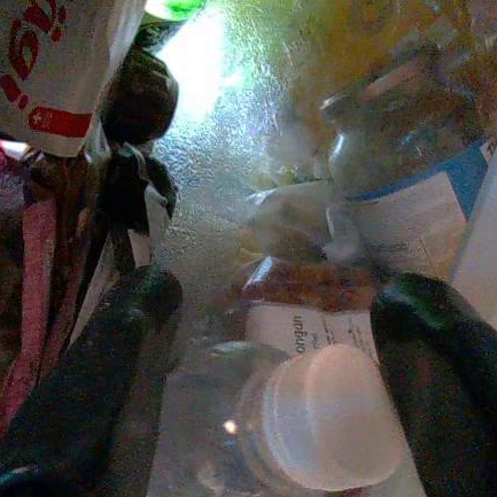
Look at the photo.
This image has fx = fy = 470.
Could you tell me whether the white cap would fit into a gap 40 mm wide? Return a boolean.
=> true
